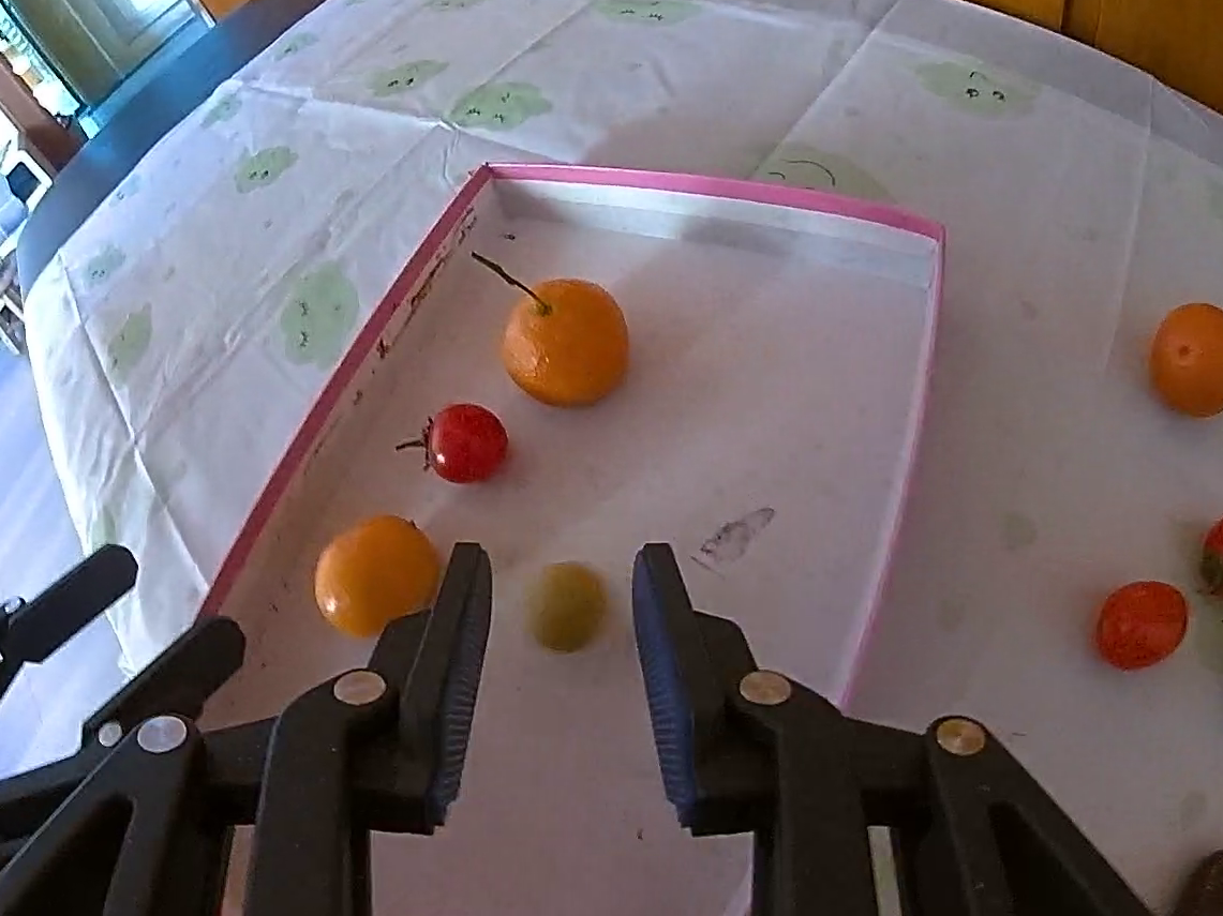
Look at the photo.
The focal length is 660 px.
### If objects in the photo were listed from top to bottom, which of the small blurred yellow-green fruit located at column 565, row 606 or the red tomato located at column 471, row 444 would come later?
The small blurred yellow-green fruit.

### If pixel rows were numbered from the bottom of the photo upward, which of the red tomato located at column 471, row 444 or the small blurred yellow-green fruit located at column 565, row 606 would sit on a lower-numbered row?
The small blurred yellow-green fruit.

